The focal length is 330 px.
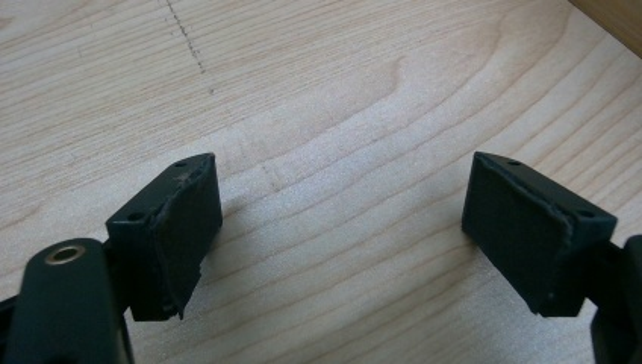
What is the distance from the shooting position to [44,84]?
0.121m

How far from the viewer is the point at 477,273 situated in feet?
0.314

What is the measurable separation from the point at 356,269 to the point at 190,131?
0.073m

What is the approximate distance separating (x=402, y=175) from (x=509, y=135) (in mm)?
43

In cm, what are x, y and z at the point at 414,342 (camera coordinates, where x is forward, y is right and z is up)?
(8.8, 2.6, -4.3)

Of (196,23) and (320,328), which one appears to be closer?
(320,328)

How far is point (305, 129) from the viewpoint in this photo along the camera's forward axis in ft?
0.377

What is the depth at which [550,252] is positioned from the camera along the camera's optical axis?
0.061m

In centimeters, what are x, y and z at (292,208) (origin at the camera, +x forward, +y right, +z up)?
(10.3, -0.8, -0.9)

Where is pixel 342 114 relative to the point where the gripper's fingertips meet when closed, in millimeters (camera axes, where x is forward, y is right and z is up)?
(5, -2, 31)

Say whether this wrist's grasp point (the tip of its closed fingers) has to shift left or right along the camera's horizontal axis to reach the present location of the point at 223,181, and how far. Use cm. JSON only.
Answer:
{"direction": "left", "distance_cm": 4.2}

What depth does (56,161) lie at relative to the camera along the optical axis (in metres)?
0.108

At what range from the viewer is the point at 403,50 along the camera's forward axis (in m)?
0.131

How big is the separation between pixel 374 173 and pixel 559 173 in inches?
2.48

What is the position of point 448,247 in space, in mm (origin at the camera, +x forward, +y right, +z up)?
(99, 39, -20)

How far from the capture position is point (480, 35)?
136 mm

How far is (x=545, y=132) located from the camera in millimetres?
117

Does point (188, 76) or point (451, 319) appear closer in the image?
point (451, 319)

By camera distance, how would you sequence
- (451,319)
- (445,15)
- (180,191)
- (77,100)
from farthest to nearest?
(445,15), (77,100), (451,319), (180,191)

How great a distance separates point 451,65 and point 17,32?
174 mm

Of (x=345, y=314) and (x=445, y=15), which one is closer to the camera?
(x=345, y=314)

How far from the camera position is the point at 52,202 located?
10.2 cm

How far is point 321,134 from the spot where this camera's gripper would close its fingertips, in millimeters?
25

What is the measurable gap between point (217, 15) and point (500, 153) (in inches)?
4.88

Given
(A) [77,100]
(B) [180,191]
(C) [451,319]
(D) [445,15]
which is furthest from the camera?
(D) [445,15]

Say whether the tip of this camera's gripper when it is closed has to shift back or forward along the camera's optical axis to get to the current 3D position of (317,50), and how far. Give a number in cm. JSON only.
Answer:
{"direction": "forward", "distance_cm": 1.8}

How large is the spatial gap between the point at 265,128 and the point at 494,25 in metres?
0.108
